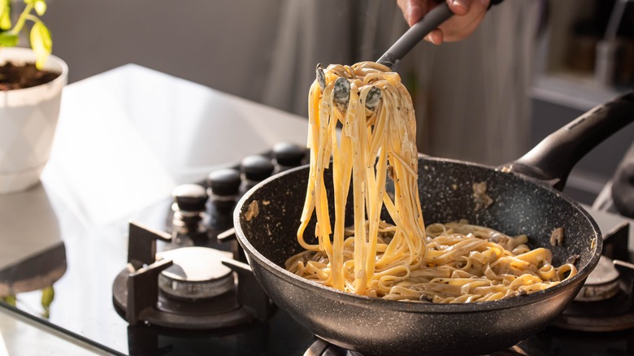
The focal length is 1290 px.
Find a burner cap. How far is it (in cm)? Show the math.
Pixel: (195, 273)
Edges: (161, 272), (232, 273)
Size in the image = sqrt((232 - 161)^2 + (273 - 272)^2) = 71 px
True size: about 6.5 cm
Distance from the camera = focal length * true size / size in the image = 1290 * 6.5 / 71 = 118.1 cm
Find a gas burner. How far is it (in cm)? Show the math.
Pixel: (185, 286)
Edges: (119, 273), (271, 306)
Size in the image = sqrt((271 - 119)^2 + (306 - 273)^2) = 156 px
True size: about 14.0 cm
Distance from the camera = focal length * true size / size in the image = 1290 * 14.0 / 156 = 115.8 cm
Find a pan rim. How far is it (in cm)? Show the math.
Pixel: (419, 305)
Edges: (249, 256), (594, 266)
Size in the image = sqrt((594 - 249)^2 + (266 - 256)^2) = 345 px
True size: about 25.5 cm
Distance from the camera = focal length * true size / size in the image = 1290 * 25.5 / 345 = 95.3 cm
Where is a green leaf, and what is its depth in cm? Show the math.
Pixel: (41, 43)
Edges: (39, 21), (42, 67)
Size in the image = sqrt((42 - 39)^2 + (67 - 21)^2) = 46 px
True size: about 4.8 cm
Distance from the camera = focal length * true size / size in the image = 1290 * 4.8 / 46 = 134.6 cm
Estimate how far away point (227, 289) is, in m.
1.17
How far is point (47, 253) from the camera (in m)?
1.25
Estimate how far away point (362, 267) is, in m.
1.05
